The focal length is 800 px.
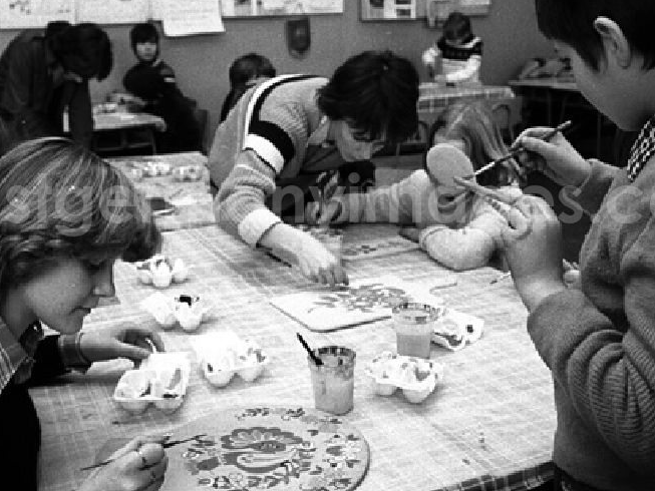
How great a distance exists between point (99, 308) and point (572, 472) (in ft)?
4.54

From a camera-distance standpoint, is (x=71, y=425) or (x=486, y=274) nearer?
(x=71, y=425)

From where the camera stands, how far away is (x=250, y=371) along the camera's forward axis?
171cm

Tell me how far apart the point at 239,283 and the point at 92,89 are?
4893mm

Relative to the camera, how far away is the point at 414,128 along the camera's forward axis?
243 centimetres

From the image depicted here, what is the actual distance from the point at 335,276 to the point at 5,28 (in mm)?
5109

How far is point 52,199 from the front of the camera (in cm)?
122

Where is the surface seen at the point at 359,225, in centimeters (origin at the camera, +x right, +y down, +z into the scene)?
(12, -7, 295)

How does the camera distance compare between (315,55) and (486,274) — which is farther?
(315,55)

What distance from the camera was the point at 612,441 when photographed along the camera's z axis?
1.07m

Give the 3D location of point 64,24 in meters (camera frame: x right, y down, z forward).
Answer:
(-1.56, -1.31, 4.62)

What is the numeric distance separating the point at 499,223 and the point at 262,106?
847 millimetres

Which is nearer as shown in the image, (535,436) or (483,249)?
(535,436)

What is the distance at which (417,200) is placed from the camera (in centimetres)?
280

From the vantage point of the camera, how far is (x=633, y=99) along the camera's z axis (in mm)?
1084

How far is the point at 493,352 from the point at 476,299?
36 centimetres

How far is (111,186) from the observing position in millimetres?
1292

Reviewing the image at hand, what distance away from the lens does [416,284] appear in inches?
92.2

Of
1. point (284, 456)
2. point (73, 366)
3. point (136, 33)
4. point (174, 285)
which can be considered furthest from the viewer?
point (136, 33)

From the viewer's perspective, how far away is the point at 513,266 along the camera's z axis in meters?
1.27

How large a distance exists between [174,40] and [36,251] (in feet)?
20.0

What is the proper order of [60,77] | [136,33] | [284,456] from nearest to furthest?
[284,456] < [60,77] < [136,33]

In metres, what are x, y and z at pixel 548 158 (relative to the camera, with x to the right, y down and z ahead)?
(0.49, -0.19, 1.79)
